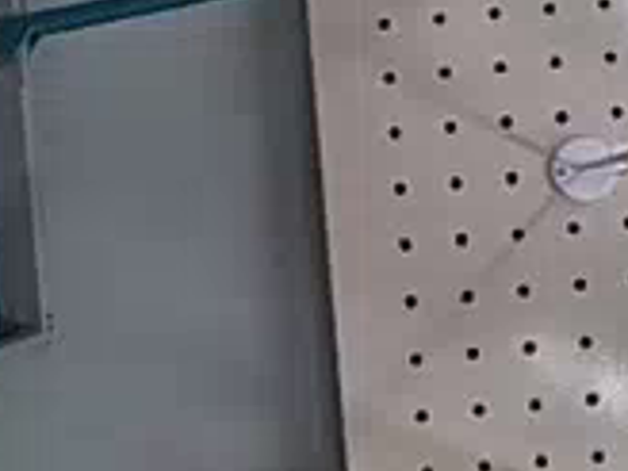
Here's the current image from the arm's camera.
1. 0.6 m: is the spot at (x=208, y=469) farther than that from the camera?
Nope.
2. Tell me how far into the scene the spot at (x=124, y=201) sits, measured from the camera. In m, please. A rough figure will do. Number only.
0.47
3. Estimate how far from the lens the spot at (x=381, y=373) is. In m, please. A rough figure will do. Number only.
0.42
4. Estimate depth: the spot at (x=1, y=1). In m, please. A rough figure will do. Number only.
0.34
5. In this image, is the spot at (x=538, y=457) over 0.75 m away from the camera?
Nope.
